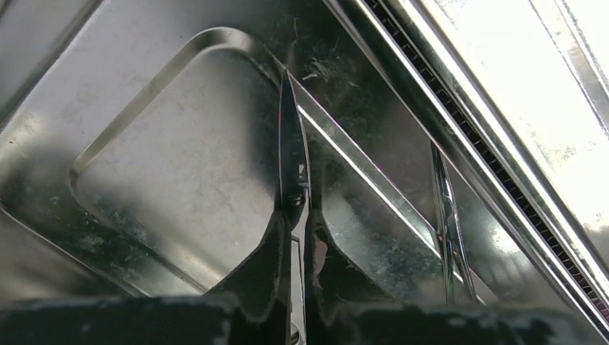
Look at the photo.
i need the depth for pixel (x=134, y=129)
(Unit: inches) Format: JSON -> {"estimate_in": 5.7}
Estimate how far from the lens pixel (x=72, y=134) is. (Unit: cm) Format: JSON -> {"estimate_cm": 14.7}
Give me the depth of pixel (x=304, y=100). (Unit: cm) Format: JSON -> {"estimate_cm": 13.8}
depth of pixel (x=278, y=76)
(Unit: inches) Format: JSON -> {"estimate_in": 5.3}
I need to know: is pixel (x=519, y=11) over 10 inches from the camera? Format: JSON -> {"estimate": false}
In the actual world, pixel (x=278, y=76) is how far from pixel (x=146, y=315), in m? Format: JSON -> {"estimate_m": 0.110}
